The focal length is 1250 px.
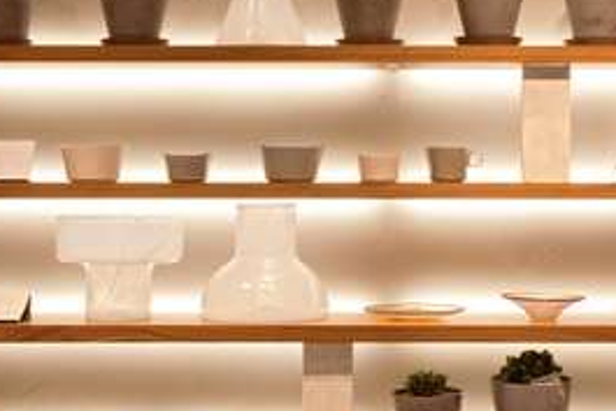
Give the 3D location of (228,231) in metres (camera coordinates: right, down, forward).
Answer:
(-0.19, 0.06, 3.04)

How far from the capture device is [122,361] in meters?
3.07

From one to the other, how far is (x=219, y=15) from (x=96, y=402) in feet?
3.22

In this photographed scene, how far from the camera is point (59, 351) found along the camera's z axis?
3.07m

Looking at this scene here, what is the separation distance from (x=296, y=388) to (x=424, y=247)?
462mm

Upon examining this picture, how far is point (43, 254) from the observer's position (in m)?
3.07

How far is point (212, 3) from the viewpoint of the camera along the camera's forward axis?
304cm

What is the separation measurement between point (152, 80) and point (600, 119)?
3.57ft

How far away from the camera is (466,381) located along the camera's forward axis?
9.82ft

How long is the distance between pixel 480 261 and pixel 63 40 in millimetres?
1140

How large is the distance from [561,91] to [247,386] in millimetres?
1032

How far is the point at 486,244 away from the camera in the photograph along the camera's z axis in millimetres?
3001

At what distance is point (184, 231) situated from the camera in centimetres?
304

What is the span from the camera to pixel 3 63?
2935 millimetres

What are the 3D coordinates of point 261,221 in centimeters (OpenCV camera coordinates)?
(-10, 4, 280)

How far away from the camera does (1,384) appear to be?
3072mm

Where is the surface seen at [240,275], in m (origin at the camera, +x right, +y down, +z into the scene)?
(-0.15, 0.16, 2.82)

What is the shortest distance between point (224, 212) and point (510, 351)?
2.53 feet
